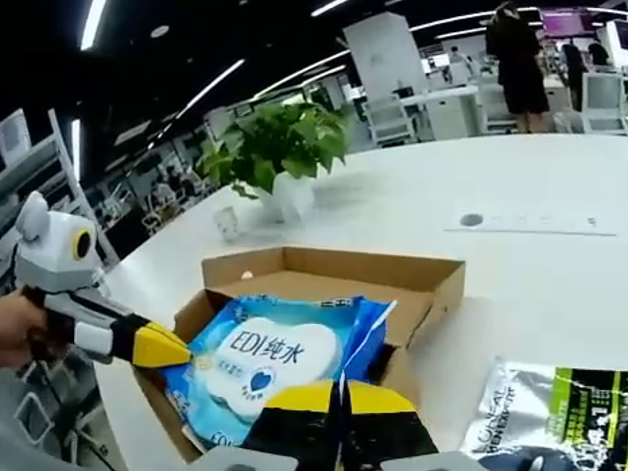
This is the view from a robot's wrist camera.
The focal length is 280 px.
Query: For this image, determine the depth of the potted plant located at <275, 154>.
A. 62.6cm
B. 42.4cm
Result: A. 62.6cm
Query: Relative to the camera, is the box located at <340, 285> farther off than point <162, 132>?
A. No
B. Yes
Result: A. No
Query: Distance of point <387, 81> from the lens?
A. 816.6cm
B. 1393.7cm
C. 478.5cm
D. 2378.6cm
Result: C. 478.5cm
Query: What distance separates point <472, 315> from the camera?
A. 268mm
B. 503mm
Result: A. 268mm
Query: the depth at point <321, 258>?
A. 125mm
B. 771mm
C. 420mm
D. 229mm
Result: C. 420mm
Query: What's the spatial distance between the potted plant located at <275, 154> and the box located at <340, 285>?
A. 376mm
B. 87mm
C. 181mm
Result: A. 376mm
